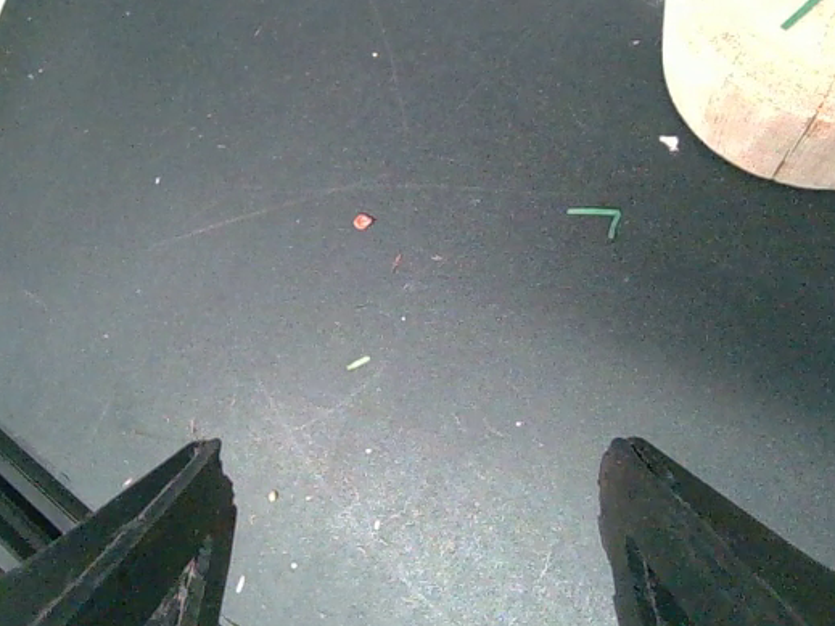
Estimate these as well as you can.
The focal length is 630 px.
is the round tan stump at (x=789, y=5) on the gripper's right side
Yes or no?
yes
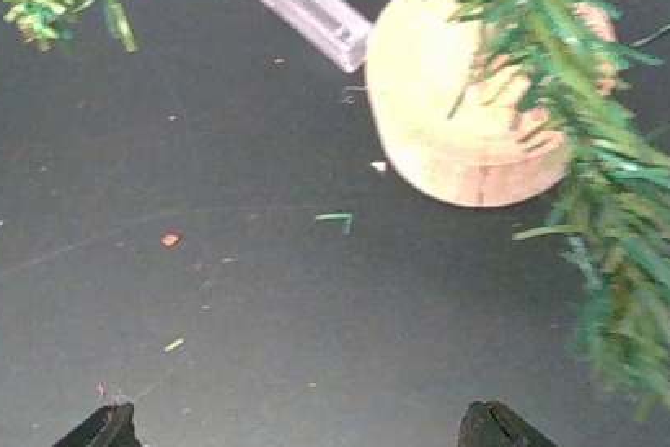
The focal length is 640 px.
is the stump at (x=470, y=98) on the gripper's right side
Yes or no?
yes
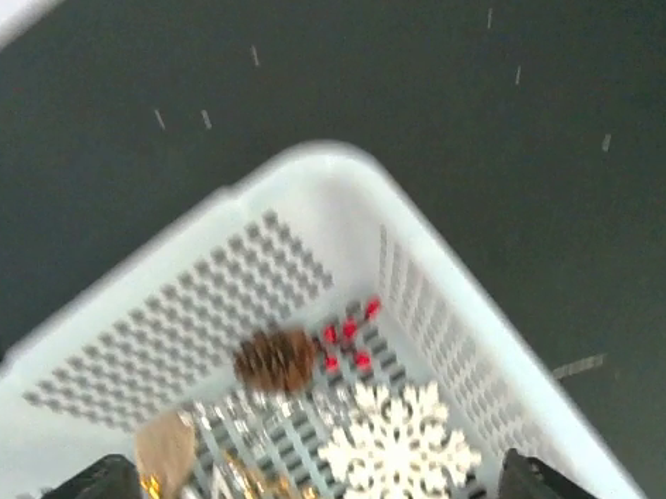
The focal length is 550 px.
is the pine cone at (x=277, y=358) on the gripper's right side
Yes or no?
no
